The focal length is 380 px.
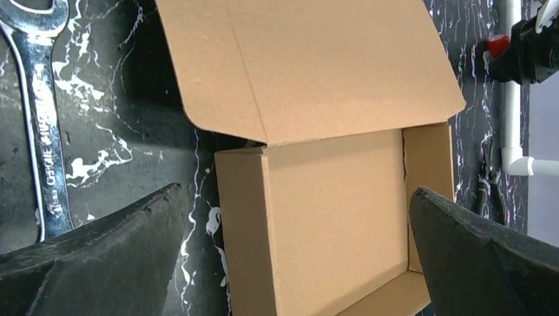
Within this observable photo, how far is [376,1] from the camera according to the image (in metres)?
0.38

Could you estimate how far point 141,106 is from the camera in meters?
0.25

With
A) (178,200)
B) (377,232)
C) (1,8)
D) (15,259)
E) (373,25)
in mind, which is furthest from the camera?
(377,232)

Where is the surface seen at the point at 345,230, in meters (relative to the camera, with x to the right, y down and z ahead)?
(0.067, 0.074, 0.381)

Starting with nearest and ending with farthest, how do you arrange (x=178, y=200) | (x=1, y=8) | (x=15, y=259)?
(x=15, y=259) → (x=178, y=200) → (x=1, y=8)

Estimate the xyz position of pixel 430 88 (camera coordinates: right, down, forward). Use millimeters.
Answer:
(164, -75, 392)

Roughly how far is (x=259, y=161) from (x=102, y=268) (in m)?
0.16

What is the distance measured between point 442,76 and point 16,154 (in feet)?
1.31

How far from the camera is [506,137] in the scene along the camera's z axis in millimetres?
644

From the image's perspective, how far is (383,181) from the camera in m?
0.42

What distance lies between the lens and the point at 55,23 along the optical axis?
0.22 m

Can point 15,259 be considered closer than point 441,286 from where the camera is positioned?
Yes

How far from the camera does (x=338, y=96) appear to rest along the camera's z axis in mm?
295

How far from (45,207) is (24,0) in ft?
0.38

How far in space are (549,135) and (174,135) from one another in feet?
2.67

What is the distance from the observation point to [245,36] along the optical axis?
25.5 centimetres

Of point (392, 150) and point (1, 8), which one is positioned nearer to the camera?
point (1, 8)

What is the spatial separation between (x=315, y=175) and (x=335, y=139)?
0.145 feet

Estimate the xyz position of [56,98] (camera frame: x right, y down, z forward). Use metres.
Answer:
(-0.127, -0.034, 0.221)

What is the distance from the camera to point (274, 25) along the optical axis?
0.912 feet

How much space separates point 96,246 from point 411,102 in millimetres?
330

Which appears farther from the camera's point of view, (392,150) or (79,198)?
(392,150)

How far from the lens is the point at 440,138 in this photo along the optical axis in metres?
0.41
